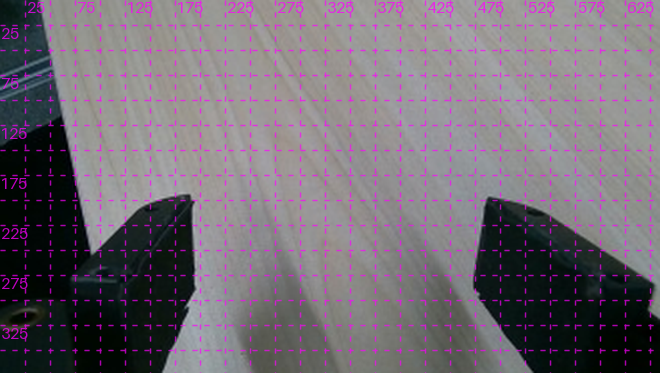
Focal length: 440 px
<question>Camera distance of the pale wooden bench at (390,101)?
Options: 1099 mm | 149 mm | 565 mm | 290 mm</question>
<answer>149 mm</answer>
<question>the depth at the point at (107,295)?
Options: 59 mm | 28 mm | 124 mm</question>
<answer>59 mm</answer>
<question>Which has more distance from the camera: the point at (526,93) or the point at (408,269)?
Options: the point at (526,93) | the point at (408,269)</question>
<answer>the point at (526,93)</answer>
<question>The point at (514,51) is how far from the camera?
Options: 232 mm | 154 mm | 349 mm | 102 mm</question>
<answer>154 mm</answer>
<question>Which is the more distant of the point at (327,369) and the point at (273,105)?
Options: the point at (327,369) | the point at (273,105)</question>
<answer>the point at (273,105)</answer>
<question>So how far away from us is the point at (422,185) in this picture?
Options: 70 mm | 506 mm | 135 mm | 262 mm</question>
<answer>135 mm</answer>
